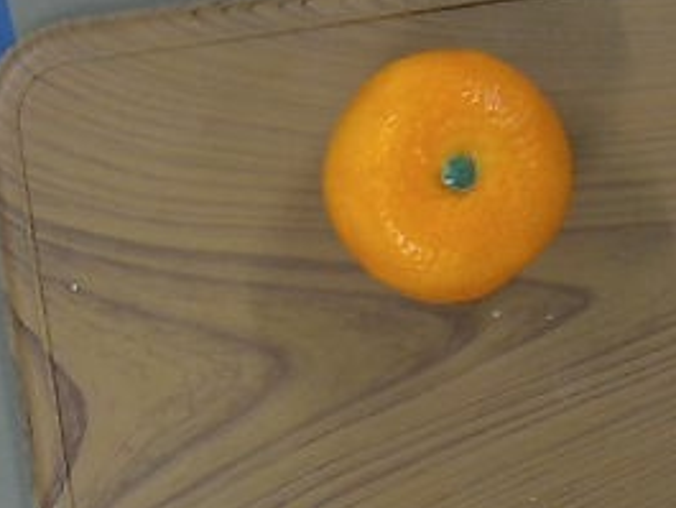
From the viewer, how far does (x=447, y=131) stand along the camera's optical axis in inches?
12.41

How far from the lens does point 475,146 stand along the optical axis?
1.032ft

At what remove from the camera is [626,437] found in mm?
368

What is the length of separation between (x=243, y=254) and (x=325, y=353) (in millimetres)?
40

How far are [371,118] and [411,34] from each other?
58mm

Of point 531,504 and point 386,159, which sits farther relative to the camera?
point 531,504

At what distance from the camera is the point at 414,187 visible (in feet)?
1.033

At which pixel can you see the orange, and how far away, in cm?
(450, 174), 31.3 cm

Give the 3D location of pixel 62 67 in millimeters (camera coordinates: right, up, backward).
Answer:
(-85, 57, -366)

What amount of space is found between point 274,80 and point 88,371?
0.351 ft

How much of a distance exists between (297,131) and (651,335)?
127mm

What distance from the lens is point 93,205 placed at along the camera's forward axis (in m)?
0.368

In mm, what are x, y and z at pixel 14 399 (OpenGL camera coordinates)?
(-103, -46, -381)

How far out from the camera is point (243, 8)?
0.366 meters

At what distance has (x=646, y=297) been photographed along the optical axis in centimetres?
36.7

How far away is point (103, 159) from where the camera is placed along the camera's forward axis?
36.7 centimetres
